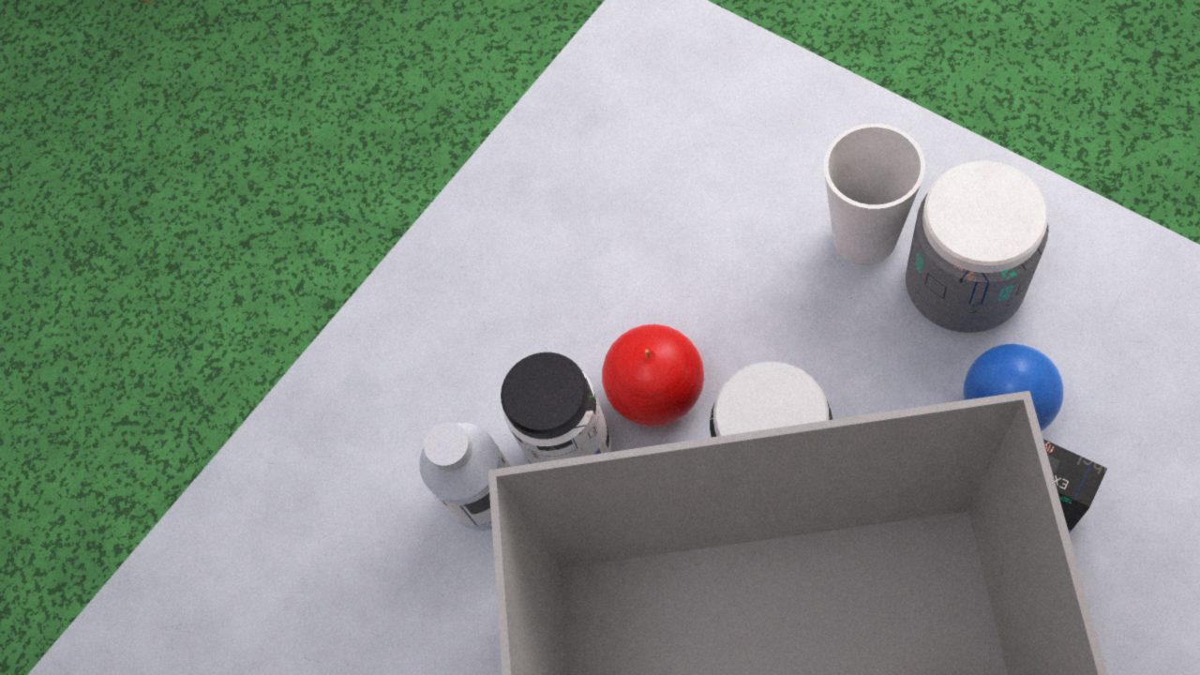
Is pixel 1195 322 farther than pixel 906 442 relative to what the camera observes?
Yes

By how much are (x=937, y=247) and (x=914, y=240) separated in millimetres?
38

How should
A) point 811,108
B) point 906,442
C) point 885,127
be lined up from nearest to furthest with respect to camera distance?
point 906,442
point 885,127
point 811,108

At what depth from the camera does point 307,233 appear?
1.754 metres

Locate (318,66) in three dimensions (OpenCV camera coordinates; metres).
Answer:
(-0.430, -0.414, 1.876)

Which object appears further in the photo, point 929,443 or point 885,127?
point 885,127

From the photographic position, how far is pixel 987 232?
32.64 inches

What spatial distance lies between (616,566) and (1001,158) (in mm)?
443

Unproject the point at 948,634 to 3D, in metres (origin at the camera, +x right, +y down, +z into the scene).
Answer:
(0.235, 0.200, 0.829)

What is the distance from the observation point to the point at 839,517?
0.841 m

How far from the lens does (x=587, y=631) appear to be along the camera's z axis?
86.3 centimetres

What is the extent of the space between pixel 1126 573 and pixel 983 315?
0.200m

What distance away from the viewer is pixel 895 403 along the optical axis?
0.903m

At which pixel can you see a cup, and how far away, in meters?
(871, 179), 0.932 meters

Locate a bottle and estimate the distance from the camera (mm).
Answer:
(461,471), 822 mm

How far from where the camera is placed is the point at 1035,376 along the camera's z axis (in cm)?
82.9

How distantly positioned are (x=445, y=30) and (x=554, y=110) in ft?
2.908

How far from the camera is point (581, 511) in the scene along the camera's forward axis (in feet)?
2.507

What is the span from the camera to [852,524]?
0.860 metres
